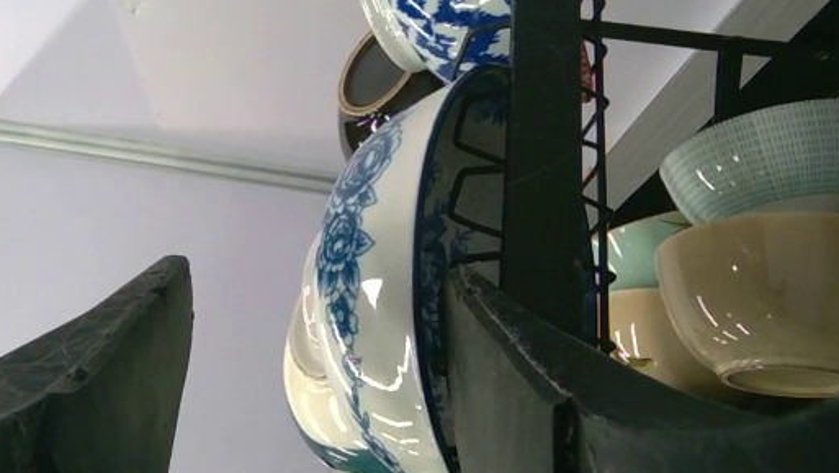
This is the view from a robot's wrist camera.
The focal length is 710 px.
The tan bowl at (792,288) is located 10.4 inches from the end effector's fingertips.
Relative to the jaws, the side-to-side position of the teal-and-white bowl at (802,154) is 9.0 inches right.
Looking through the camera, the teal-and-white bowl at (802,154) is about 13.1 inches away.
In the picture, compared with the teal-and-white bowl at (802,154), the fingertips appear lower.
